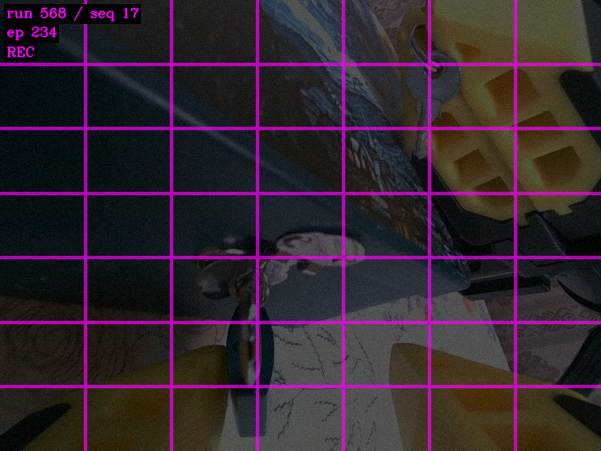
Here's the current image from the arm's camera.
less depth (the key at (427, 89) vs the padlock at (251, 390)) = padlock
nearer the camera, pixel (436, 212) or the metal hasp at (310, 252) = metal hasp at (310, 252)
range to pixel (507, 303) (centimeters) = 59.4
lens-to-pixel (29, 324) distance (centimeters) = 8.2
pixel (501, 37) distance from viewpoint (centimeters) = 8.2
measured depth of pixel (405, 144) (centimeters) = 11.1
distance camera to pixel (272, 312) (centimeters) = 12.3
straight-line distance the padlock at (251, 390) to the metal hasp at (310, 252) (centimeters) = 3.3
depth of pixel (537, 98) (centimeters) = 8.6
